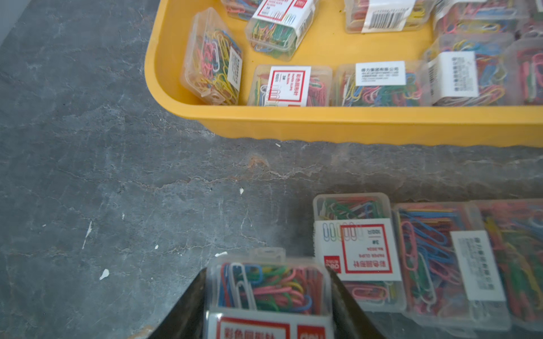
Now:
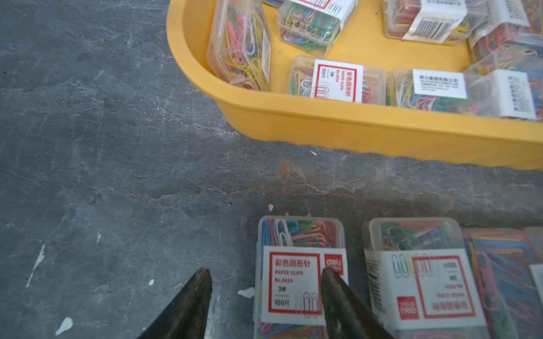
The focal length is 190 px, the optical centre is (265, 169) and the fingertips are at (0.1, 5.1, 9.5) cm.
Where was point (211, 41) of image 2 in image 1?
[184, 66]
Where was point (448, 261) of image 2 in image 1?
[372, 228]
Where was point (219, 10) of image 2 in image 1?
[190, 40]
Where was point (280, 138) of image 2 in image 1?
[246, 136]
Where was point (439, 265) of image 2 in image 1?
[364, 231]
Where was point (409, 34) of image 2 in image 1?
[366, 27]
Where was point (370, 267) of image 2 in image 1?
[314, 236]
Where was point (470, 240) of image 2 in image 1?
[401, 211]
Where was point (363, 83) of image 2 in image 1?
[314, 81]
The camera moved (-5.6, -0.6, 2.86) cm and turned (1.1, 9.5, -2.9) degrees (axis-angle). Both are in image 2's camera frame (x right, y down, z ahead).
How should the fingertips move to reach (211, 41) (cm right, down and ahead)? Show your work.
Same point in image 1: (184, 66)
Lens distortion: small
Without the rotation = (184, 66) rotated by (-1.1, -9.5, 2.9) degrees = (151, 57)
Parallax in x = 151 - 211 = -60 px
Pixels from centre = 151 - 265 = -114 px
Depth = (focal length * move right - pixels from centre * move ahead) / parallax = (190 * (-5.6) - (-114) * 2.86) / (-60) = (-1064 - (-326.04)) / (-60) = -737.96 / (-60) = 12.3 cm
Right of the camera: about -3.5 cm
Down from the camera: about -7.8 cm
Offset = (right, down, depth) - fingertips = (-3.5, -7.8, 12.3) - (0.1, 5.1, 9.5) = (-3.6, -12.9, 2.8) cm
If I closed now, would that point be between the fingertips? no
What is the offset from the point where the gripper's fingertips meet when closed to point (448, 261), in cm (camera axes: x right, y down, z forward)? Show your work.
Same point in image 1: (372, 228)
Lens distortion: small
Without the rotation = (372, 228) rotated by (-1.1, -9.5, 2.9) degrees = (331, 232)
Parallax in x = 331 - 448 = -117 px
Pixels from centre = 331 - 265 = 66 px
Depth = (focal length * move right - pixels from centre * move ahead) / parallax = (190 * (-5.6) - 66 * 2.86) / (-117) = (-1064 - 188.76) / (-117) = -1252.76 / (-117) = 10.7 cm
Right of the camera: about 10.3 cm
Down from the camera: about 4.9 cm
Offset = (right, down, depth) - fingertips = (10.3, 4.9, 10.7) - (0.1, 5.1, 9.5) = (10.2, -0.2, 1.2) cm
If I closed now, would that point be between the fingertips? no
